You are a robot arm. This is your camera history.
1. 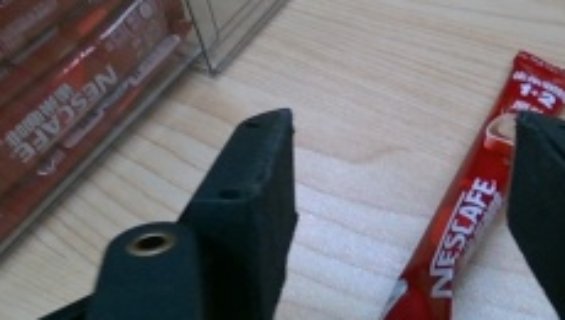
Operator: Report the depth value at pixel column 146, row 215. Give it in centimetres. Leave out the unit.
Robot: 18.2
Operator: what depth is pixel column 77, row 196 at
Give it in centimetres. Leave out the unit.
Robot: 19.1
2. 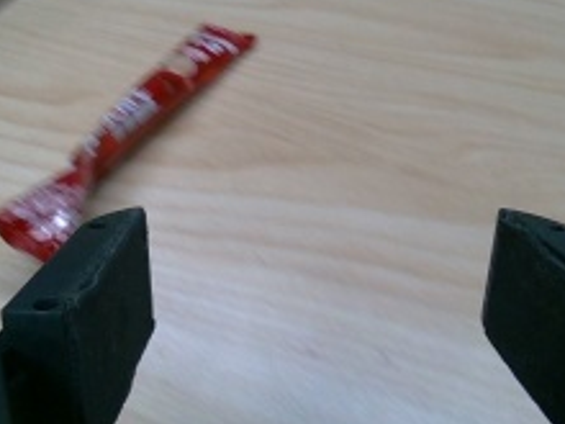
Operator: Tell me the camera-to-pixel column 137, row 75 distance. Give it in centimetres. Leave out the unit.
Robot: 24.2
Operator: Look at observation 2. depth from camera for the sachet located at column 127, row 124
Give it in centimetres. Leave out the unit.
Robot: 19.7
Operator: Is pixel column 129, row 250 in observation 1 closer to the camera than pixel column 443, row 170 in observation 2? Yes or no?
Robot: Yes
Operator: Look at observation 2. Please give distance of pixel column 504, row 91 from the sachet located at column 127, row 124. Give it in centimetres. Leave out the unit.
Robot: 15.9
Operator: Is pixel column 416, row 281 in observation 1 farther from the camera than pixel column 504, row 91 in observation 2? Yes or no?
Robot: No
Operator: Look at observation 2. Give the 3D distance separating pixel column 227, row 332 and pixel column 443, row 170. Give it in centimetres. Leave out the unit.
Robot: 10.2
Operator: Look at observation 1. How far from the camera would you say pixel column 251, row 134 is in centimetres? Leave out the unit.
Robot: 9.8
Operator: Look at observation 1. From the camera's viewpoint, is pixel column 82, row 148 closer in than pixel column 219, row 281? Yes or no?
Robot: No
